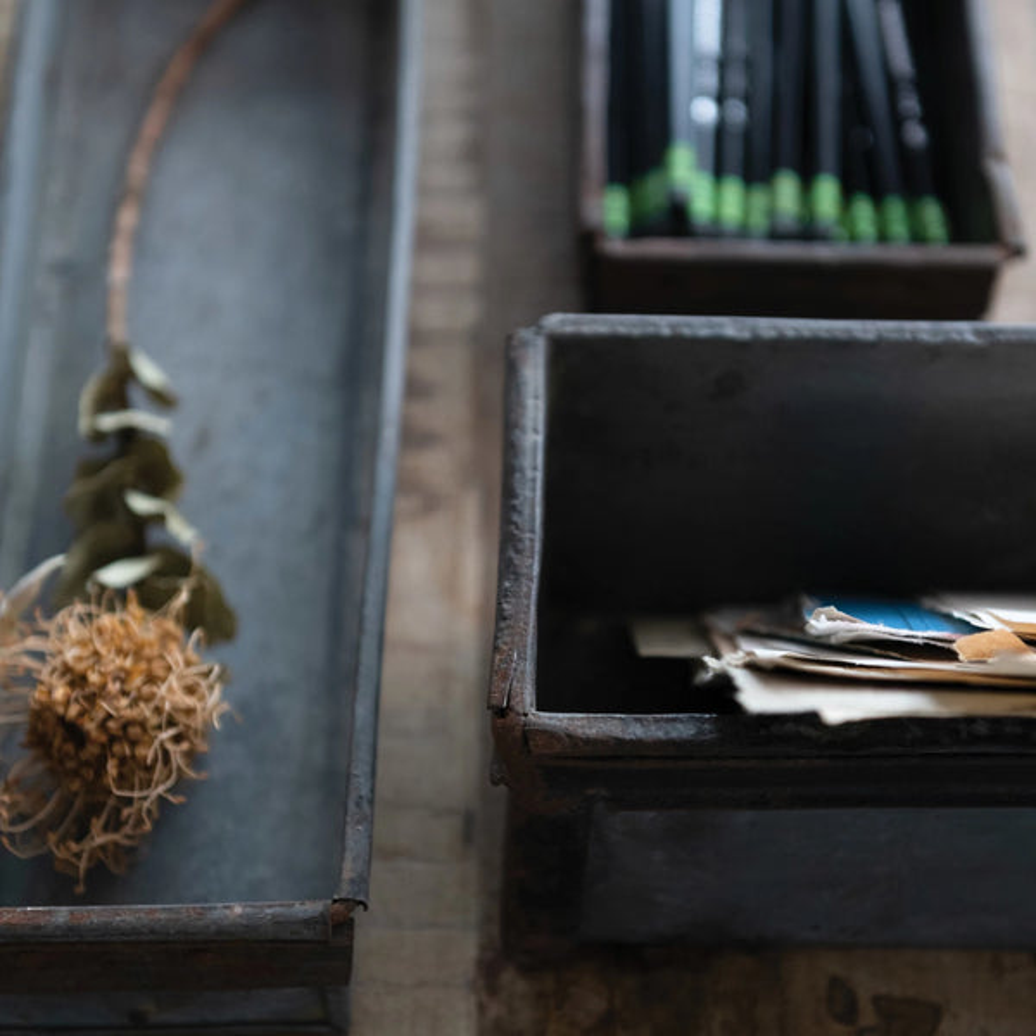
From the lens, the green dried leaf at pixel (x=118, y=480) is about 48.5 cm away.
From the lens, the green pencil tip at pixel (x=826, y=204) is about 52.9 cm away.
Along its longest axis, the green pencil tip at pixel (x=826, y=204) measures 1.5 cm.
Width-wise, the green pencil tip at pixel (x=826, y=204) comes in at 0.8 cm.
